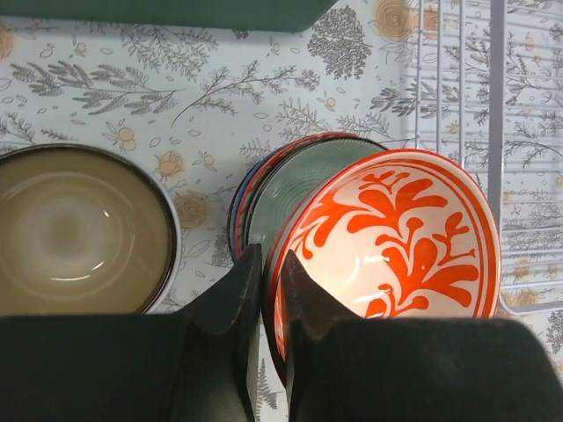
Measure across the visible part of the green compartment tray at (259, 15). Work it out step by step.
True span ~ 20.6 cm
Edges: (20, 15), (319, 15)
Span in the image = 319 - 20 = 299 px
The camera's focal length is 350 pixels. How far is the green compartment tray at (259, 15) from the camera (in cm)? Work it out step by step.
Distance from the camera = focal length * true span / span in the image = 350 * 20.6 / 299 = 24.1 cm
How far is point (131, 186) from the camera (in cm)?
20.5
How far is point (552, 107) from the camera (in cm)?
36.5
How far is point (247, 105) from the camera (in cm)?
28.0
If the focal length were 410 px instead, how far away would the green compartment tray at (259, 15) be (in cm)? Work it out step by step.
Distance from the camera = focal length * true span / span in the image = 410 * 20.6 / 299 = 28.2 cm
